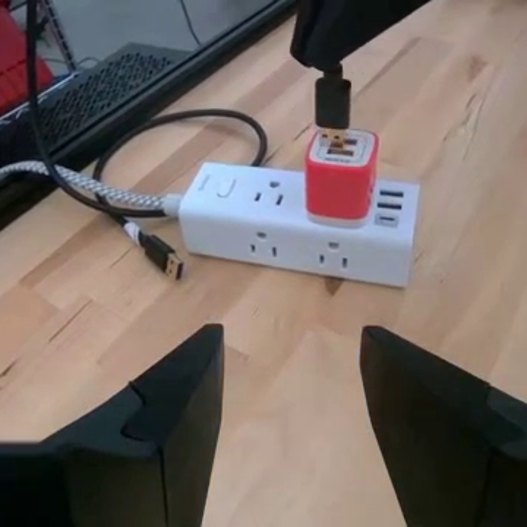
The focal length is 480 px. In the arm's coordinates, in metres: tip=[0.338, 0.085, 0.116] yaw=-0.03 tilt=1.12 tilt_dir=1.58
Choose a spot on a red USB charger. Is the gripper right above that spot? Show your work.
Red USB charger: at (344, 176)
Spot straight below the gripper: (298, 514)
Offset right in the picture: about 0.029 m
Offset up in the picture: about 0.120 m
Picture right, in the arm's axes = (cos(yaw), sin(yaw)) = (cos(-0.03), sin(-0.03)) = (1.000, -0.030)
Picture up, in the arm's axes = (-sin(yaw), cos(yaw)) = (0.030, 1.000)
Move = offset right * picture right + offset up * picture up = 0.029 * (1.000, -0.030) + 0.120 * (0.030, 1.000) = (0.033, 0.119) m
Target = tip + move = (0.338, 0.085) + (0.033, 0.119) = (0.371, 0.204) m
Length of the move = sqrt(0.033^2 + 0.119^2) = 0.123 m
Lined up (within 0.02 m)? 0.123 >= 0.02, so no
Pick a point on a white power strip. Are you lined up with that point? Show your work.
White power strip: at (300, 230)
Spot straight below the gripper: (298, 514)
Offset right in the picture: about 0.009 m
Offset up in the picture: about 0.127 m
Picture right, in the arm's axes = (cos(yaw), sin(yaw)) = (cos(-0.03), sin(-0.03)) = (1.000, -0.030)
Picture up, in the arm's axes = (-sin(yaw), cos(yaw)) = (0.030, 1.000)
Move = offset right * picture right + offset up * picture up = 0.009 * (1.000, -0.030) + 0.127 * (0.030, 1.000) = (0.013, 0.127) m
Target = tip + move = (0.338, 0.085) + (0.013, 0.127) = (0.351, 0.212) m
Length of the move = sqrt(0.013^2 + 0.127^2) = 0.128 m
Lined up (within 0.02 m)? 0.128 >= 0.02, so no
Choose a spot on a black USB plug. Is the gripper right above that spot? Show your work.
Black USB plug: at (333, 100)
Spot straight below the gripper: (298, 514)
Offset right in the picture: about 0.023 m
Offset up in the picture: about 0.127 m
Picture right, in the arm's axes = (cos(yaw), sin(yaw)) = (cos(-0.03), sin(-0.03)) = (1.000, -0.030)
Picture up, in the arm's axes = (-sin(yaw), cos(yaw)) = (0.030, 1.000)
Move = offset right * picture right + offset up * picture up = 0.023 * (1.000, -0.030) + 0.127 * (0.030, 1.000) = (0.027, 0.126) m
Target = tip + move = (0.338, 0.085) + (0.027, 0.126) = (0.365, 0.211) m
Length of the move = sqrt(0.027^2 + 0.126^2) = 0.129 m
Lined up (within 0.02 m)? 0.129 >= 0.02, so no
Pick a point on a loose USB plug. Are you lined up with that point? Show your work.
Loose USB plug: at (164, 261)
Spot straight below the gripper: (298, 514)
Offset right in the picture: about -0.071 m
Offset up in the picture: about 0.140 m
Picture right, in the arm's axes = (cos(yaw), sin(yaw)) = (cos(-0.03), sin(-0.03)) = (1.000, -0.030)
Picture up, in the arm's axes = (-sin(yaw), cos(yaw)) = (0.030, 1.000)
Move = offset right * picture right + offset up * picture up = -0.071 * (1.000, -0.030) + 0.140 * (0.030, 1.000) = (-0.067, 0.142) m
Target = tip + move = (0.338, 0.085) + (-0.067, 0.142) = (0.271, 0.227) m
Length of the move = sqrt((-0.067)^2 + 0.142^2) = 0.157 m
Lined up (within 0.02 m)? 0.157 >= 0.02, so no
